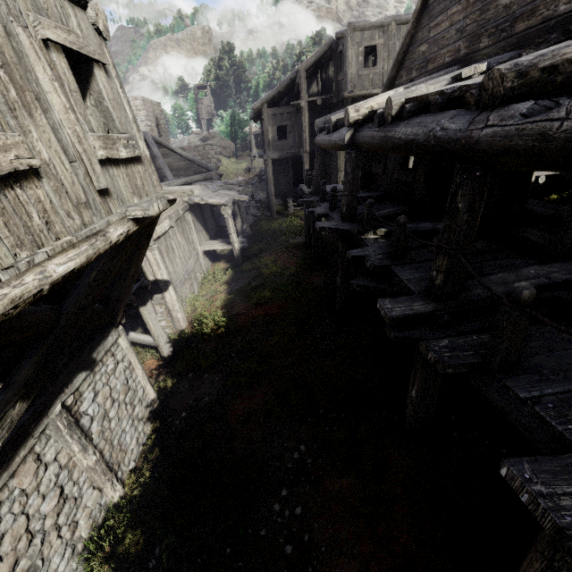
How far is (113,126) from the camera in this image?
4.32 m

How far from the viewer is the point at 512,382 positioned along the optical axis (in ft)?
9.29

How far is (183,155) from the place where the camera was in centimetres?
2184

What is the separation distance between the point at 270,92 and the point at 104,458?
21.6 meters

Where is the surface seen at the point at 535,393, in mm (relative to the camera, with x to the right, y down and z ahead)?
(2330, 1005, 2668)

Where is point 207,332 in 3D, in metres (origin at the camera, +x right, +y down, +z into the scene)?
(-2.92, 1.72, 10.69)

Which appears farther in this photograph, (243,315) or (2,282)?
(243,315)

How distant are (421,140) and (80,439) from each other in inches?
300

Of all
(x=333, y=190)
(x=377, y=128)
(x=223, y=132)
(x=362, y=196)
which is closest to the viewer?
(x=377, y=128)

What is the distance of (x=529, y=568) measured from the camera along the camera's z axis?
2.76m

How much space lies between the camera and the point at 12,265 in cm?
228

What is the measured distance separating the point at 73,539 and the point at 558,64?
9451mm

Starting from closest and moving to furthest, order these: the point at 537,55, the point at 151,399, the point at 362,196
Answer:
the point at 537,55, the point at 151,399, the point at 362,196

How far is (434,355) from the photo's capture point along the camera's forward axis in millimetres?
3297

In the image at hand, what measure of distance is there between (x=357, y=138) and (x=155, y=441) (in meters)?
9.01

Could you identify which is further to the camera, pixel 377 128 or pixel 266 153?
pixel 266 153

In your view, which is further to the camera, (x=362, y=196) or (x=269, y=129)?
(x=269, y=129)

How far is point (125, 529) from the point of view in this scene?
541 cm

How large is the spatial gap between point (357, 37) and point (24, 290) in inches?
739

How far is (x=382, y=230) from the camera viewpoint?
6.57 metres

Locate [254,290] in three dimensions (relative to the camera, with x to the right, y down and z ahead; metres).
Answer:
(-1.48, 0.19, 13.30)

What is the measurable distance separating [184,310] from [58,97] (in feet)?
35.0

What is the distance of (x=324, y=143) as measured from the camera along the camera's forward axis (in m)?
9.61
